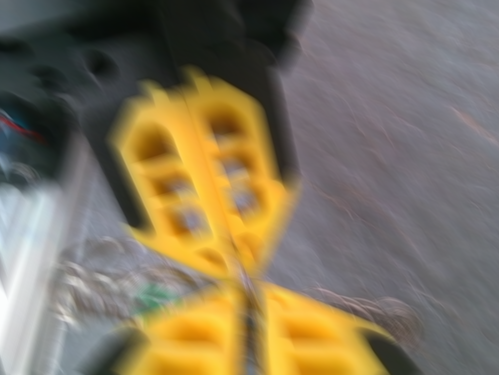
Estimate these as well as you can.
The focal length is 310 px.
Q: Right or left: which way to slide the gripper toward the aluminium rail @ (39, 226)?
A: Left
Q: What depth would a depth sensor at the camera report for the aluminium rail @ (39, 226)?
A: 29.5 centimeters
